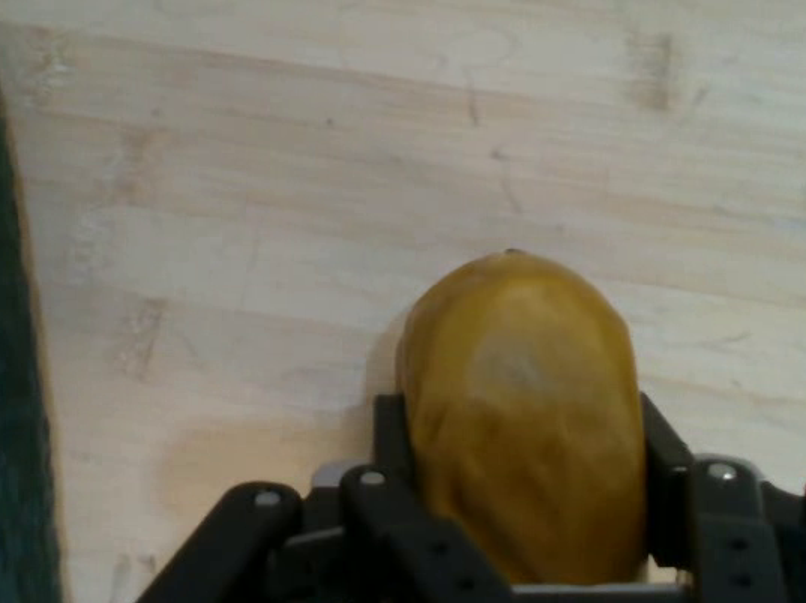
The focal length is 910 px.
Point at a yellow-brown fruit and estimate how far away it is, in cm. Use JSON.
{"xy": [524, 413], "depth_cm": 14.9}
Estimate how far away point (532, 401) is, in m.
0.15
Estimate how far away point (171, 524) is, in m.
0.23
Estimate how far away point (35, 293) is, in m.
0.25
